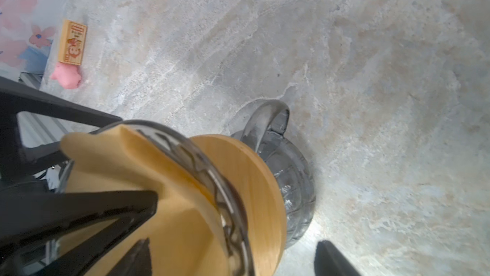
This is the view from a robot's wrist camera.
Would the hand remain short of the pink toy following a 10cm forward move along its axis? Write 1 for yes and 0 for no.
1
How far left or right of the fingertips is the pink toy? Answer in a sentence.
Lining my fingers up with the pink toy takes a sideways move of 25.4cm to the left.
